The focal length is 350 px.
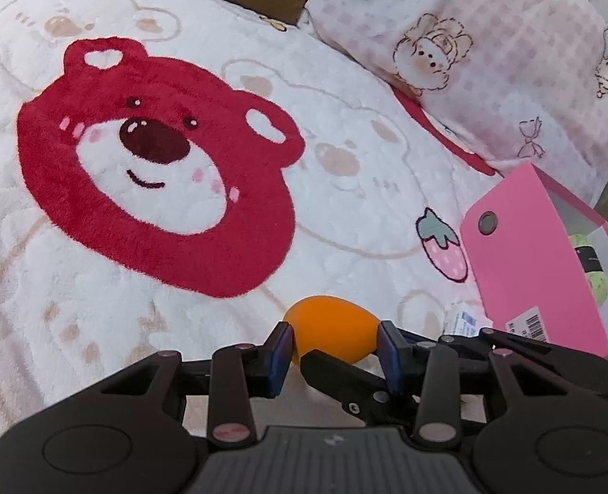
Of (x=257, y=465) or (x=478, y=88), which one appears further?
(x=478, y=88)

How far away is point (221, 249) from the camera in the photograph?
0.21 m

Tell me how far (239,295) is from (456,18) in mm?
459

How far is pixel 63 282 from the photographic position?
0.15 m

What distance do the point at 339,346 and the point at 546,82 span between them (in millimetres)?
530

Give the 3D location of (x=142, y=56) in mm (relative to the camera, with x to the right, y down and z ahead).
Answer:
(-148, -170, 259)

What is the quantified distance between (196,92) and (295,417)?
0.835 feet

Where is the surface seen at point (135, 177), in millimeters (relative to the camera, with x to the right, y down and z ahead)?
(-108, -44, 203)

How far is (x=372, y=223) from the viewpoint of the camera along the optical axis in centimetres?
29.3

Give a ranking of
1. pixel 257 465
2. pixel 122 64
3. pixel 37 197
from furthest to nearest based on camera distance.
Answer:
pixel 122 64 > pixel 37 197 > pixel 257 465

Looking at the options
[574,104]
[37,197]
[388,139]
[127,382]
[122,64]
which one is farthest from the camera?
[574,104]

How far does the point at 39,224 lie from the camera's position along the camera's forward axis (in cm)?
15.2

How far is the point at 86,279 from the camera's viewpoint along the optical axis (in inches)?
6.11

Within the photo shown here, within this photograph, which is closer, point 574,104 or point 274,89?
point 274,89

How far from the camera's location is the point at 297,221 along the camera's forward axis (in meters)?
0.25

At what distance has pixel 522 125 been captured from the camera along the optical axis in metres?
0.44

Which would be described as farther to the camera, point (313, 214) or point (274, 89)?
point (274, 89)

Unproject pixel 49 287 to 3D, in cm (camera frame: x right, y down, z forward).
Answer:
(-12.9, 2.0, 14.2)

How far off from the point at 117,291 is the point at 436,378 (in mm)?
153

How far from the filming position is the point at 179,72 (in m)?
0.27

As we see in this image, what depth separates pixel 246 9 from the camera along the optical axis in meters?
0.38

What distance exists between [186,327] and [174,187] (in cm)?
9.3

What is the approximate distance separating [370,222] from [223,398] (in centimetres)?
23.6
